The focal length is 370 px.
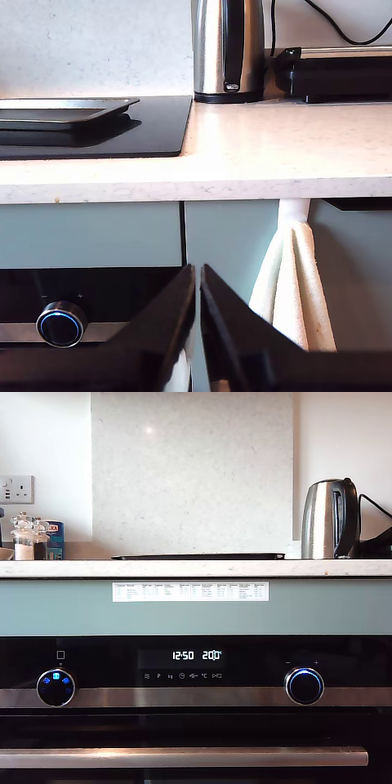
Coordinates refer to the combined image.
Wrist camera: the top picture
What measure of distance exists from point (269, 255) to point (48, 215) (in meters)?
0.211

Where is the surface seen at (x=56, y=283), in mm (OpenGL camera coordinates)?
(-142, -90, -378)

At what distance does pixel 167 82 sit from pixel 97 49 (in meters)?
0.207

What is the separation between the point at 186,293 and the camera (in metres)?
0.106

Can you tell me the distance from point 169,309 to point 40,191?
0.267 m

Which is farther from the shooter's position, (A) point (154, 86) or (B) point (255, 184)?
(A) point (154, 86)

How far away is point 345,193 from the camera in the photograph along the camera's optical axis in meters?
0.335

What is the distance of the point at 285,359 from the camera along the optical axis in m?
0.057

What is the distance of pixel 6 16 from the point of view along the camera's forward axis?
0.981 meters

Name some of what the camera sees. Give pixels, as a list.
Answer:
- hanging towel (292, 286)
- steel kettle (228, 49)

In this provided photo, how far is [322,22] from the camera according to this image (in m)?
0.973

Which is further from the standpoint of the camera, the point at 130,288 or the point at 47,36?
the point at 47,36

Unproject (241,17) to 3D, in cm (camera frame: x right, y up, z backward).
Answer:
(9.8, 38.2, -79.9)

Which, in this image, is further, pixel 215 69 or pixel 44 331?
pixel 215 69

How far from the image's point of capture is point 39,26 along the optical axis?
39.01 inches

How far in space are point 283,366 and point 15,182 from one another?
0.326 meters

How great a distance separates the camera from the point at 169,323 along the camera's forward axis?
8.9 cm

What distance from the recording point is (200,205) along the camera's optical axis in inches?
13.49
